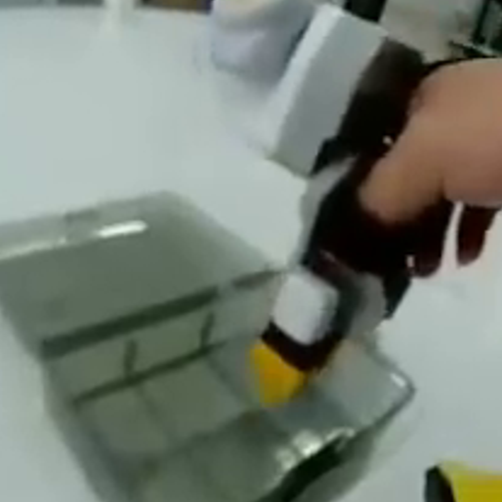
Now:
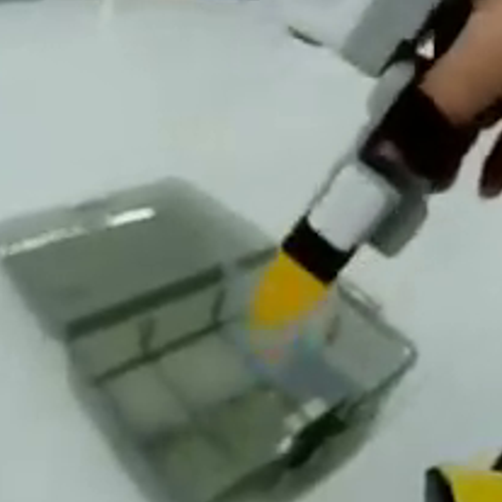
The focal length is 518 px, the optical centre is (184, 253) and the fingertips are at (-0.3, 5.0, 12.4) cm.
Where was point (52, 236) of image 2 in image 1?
[37, 246]
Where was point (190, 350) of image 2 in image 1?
[176, 375]
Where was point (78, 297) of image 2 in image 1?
[61, 312]
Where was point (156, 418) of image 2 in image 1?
[138, 446]
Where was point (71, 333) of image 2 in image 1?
[51, 351]
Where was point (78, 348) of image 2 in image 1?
[58, 366]
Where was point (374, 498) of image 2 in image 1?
out of view
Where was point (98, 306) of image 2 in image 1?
[81, 324]
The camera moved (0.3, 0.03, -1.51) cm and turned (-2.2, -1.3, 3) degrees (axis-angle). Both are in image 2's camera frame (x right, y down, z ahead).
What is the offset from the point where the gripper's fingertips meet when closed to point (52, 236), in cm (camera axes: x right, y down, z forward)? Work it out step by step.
In image 1: (37, 246)
Lens distortion: small
Corrected for the turn = (37, 246) rotated by (2.2, 1.3, -3) degrees = (49, 234)
Shift in x = 49 − 52 = -3 px, too small to triangulate
Depth ≈ 34.8 cm
Right of the camera ≈ -9.1 cm
Down from the camera ≈ -1.1 cm
From the fingertips = (right, down, depth) − fingertips = (-9.1, -1.1, 34.8) − (-0.3, 5.0, 12.4) = (-8.8, -6.1, 22.4) cm
Is that point where the fingertips would close? no
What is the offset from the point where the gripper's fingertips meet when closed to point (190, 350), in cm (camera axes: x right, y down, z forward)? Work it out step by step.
In image 1: (176, 375)
Lens distortion: small
Corrected for the turn = (176, 375) rotated by (2.2, 1.3, -3) degrees = (194, 354)
Shift in x = 194 − 190 = 4 px, too small to triangulate
Depth ≈ 31.2 cm
Right of the camera = (x − centre x) × depth ÷ focal length = (190 − 184) × 31.2 ÷ 518 = 0.4 cm
Down from the camera = (y − centre y) × depth ÷ focal length = (350 − 253) × 31.2 ÷ 518 = 5.8 cm
From the fingertips = (right, down, depth) − fingertips = (0.4, 5.8, 31.2) − (-0.3, 5.0, 12.4) = (0.7, 0.8, 18.8) cm
Is that point where the fingertips would close? no
